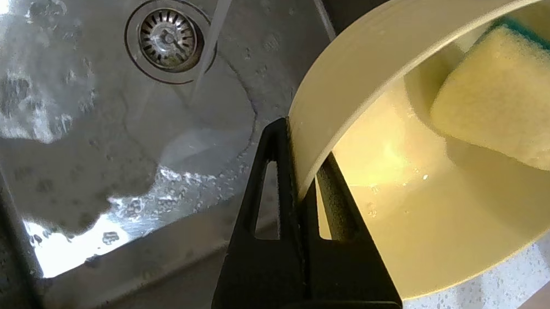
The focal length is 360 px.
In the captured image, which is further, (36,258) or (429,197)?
(36,258)

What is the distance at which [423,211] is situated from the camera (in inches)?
6.77

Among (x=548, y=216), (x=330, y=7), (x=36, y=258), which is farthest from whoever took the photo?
(x=330, y=7)

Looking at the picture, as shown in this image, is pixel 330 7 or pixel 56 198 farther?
pixel 330 7

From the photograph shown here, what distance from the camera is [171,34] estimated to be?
1.531 ft

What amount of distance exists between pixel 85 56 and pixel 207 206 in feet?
0.787

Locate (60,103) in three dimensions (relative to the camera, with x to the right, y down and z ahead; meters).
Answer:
(-0.255, -0.061, 0.407)

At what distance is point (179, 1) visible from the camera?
475 millimetres

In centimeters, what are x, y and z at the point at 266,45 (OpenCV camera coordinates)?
(-1.3, -15.5, 50.8)

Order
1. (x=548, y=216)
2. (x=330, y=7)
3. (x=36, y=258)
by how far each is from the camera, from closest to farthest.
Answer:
(x=548, y=216)
(x=36, y=258)
(x=330, y=7)

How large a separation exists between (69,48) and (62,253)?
0.243 metres

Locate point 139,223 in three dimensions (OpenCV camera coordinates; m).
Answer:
(-0.162, 0.082, 0.417)

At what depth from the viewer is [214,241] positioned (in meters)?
0.443

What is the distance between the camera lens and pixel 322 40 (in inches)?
21.09

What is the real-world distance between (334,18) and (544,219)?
1.416 feet

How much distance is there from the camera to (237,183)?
0.470 meters

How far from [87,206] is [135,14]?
0.252 metres

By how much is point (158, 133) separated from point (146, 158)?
35mm

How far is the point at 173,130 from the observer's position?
0.450 m

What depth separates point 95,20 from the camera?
1.423ft

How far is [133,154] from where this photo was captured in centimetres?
42.8

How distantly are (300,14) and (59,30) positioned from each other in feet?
1.072

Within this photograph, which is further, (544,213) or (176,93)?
(176,93)
